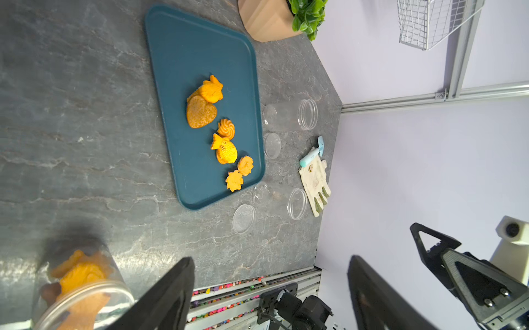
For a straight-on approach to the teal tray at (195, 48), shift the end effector 12 cm to the left and 11 cm up.
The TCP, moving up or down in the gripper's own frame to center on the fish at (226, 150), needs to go 5 cm down.
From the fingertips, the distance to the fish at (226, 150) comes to 28 cm.
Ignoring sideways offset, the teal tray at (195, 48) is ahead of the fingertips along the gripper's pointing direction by 30 cm.
